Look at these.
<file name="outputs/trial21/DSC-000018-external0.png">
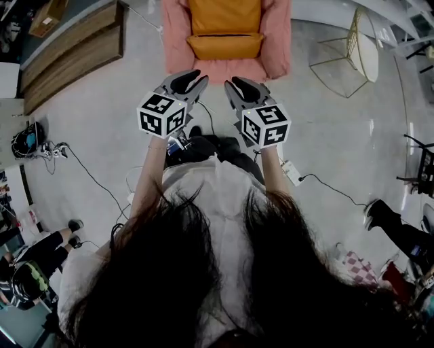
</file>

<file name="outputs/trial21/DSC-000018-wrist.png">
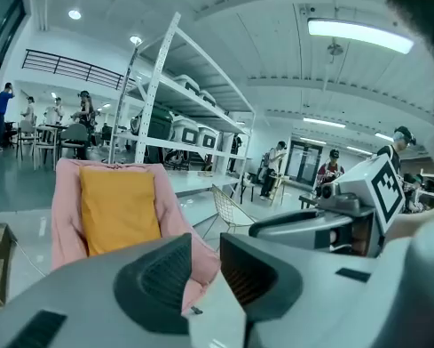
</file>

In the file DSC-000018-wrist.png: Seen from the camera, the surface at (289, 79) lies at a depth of 2.33m.
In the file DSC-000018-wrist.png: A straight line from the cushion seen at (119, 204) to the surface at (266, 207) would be 3.08m long.
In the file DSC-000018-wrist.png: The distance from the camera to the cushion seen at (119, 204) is 0.49m.
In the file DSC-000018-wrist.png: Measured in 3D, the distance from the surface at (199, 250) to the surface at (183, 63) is 1.56m.
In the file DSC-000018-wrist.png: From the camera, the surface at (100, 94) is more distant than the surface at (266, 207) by 0.49m.
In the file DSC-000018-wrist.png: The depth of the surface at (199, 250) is 0.55m.
